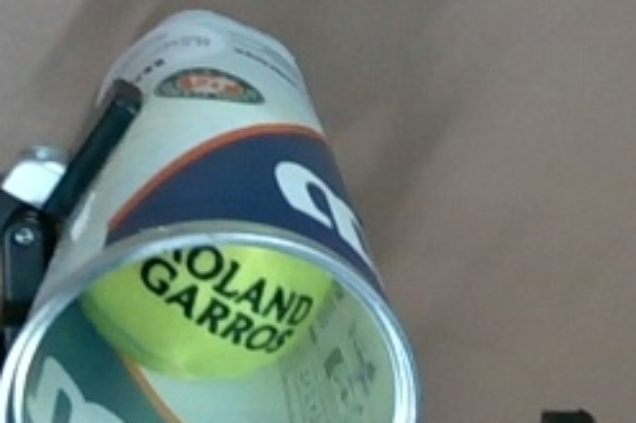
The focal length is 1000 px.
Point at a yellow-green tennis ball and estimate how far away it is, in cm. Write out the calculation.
Pixel: (198, 311)
Opposite edges: (85, 311), (316, 311)
Apparent size = 316 - 85 = 231 px
True size: about 5.5 cm
Depth = focal length * true size / apparent size = 1000 * 5.5 / 231 = 23.8 cm
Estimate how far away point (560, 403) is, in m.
0.445
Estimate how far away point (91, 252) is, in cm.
19.1
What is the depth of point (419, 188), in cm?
40.1
